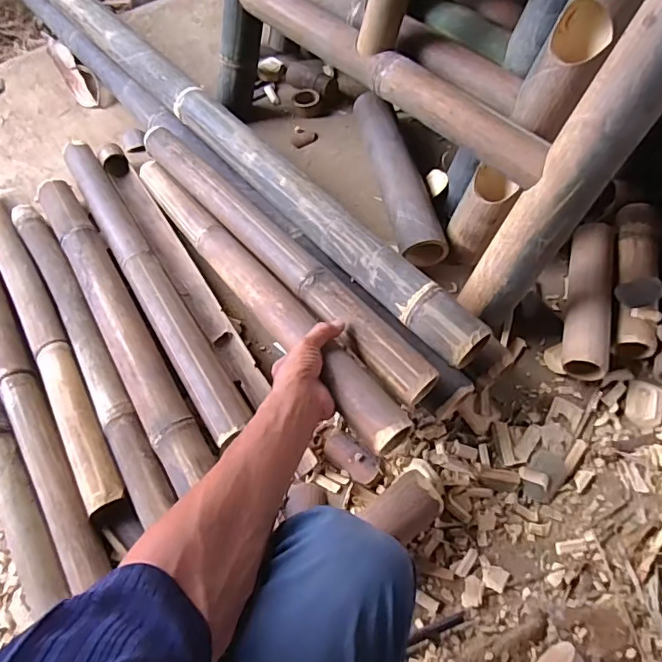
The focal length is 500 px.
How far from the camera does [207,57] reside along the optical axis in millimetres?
1061

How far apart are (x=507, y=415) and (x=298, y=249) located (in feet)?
1.181

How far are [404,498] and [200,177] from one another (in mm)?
545

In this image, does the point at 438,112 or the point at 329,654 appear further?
the point at 438,112

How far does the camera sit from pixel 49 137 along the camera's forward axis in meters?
0.953

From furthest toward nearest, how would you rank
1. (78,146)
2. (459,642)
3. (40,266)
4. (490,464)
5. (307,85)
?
(307,85), (78,146), (40,266), (490,464), (459,642)

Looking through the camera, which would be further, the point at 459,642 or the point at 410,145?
the point at 410,145

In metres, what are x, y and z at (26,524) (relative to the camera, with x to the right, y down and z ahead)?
(-0.361, 0.228, 0.586)

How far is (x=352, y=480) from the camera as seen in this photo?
642mm

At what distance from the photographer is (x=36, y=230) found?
782 mm

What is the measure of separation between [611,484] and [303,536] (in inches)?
17.24

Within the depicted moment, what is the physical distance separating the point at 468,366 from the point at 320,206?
293 millimetres

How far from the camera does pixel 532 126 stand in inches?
24.29

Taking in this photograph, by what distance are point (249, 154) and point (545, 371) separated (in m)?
0.537

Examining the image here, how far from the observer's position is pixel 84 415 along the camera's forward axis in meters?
0.638

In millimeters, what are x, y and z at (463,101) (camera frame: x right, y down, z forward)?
(164, -286, 613)

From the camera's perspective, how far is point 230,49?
2.787 ft

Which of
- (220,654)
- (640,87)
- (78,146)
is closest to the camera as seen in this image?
(220,654)

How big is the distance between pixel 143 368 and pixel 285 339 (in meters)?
0.200

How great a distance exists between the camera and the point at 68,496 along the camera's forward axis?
1.943 feet

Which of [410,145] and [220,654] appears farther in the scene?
[410,145]

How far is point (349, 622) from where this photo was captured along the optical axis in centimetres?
35.8

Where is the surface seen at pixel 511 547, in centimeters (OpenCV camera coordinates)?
(21.1, 25.3, 61.9)
